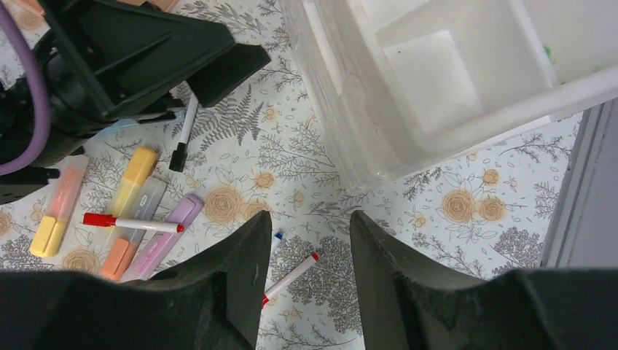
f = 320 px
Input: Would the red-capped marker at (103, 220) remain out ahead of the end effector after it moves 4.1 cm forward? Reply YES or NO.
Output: YES
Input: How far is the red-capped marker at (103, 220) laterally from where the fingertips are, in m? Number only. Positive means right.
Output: -0.220
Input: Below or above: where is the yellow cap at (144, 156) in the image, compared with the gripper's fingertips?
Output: above
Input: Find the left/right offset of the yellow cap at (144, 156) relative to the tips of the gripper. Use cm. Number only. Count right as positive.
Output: -18.7
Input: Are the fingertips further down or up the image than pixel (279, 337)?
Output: up
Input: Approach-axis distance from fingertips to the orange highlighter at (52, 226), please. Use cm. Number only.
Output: 9.5
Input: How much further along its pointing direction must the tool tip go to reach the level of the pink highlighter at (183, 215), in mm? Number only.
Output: 108
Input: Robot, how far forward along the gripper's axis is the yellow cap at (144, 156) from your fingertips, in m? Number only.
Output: 0.163
